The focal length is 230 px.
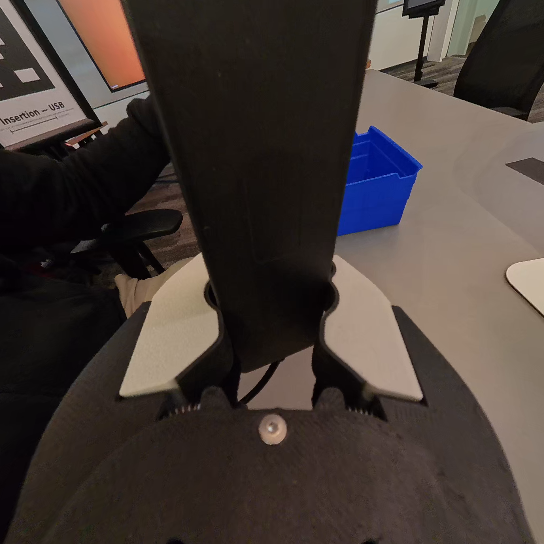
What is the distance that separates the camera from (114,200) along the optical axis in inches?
16.32

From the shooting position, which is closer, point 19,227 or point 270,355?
point 270,355

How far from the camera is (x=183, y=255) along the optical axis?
5.556ft

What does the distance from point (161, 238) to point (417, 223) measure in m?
1.965

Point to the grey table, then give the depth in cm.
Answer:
(441, 235), 35.9 cm

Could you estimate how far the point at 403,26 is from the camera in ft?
11.861

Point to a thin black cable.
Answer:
[265, 379]

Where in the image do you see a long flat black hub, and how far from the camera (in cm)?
[253,147], 5.6 cm

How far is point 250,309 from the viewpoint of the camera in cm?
9.0

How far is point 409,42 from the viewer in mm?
3734

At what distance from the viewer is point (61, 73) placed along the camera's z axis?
0.529m

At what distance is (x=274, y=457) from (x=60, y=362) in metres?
0.320

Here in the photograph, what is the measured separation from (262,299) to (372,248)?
33.7 cm

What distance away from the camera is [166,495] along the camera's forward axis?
40mm

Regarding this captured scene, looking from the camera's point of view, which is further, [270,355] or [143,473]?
[270,355]

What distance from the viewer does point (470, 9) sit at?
130.09 inches

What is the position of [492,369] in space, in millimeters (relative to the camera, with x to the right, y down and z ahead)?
(219, 97, 227)

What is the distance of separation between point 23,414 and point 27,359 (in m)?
0.049

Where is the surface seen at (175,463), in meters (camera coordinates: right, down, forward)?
(-0.019, 0.037, 0.044)
